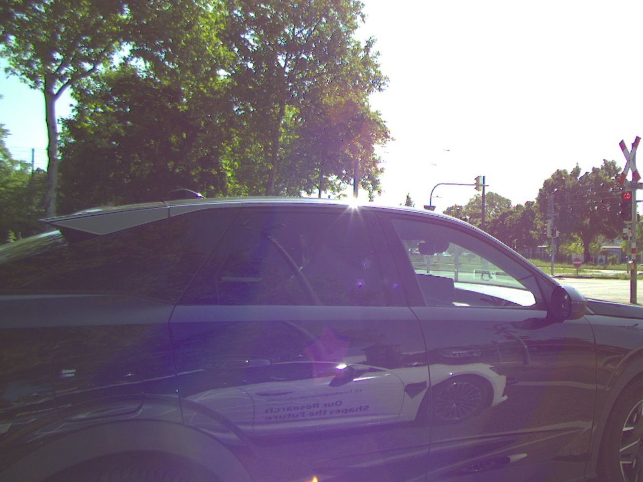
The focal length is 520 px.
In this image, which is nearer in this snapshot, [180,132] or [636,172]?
[636,172]

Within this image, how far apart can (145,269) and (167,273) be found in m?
0.14

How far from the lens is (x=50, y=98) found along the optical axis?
1691 cm

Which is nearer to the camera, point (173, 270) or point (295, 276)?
point (173, 270)

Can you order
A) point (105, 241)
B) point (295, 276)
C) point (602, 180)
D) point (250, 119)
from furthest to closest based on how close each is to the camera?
point (602, 180) → point (250, 119) → point (295, 276) → point (105, 241)

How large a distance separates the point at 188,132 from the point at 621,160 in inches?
799

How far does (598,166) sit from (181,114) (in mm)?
55237

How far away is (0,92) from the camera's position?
2173 centimetres

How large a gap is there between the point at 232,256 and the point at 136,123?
25.5 meters

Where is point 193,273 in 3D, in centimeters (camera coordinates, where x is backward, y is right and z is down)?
(-192, -46, 11)

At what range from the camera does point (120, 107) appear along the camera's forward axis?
29847mm

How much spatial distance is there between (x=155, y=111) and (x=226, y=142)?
4.29m

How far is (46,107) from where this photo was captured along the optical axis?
16806mm

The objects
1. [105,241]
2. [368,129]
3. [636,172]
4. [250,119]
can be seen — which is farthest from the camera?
[368,129]

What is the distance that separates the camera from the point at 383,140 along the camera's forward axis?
1056 inches

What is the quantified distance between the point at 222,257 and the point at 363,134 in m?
19.3

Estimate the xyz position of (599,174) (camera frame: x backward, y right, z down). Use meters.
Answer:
(-59.18, 33.37, -7.68)

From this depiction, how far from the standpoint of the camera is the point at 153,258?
1.91 metres

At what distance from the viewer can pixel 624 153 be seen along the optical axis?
1384cm

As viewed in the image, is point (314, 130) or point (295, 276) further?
point (314, 130)

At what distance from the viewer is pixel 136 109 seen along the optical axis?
26.7 metres

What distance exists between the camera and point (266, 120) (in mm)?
19822

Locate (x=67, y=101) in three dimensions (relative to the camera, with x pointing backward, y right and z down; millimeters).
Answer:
(-18265, -8529, -4539)
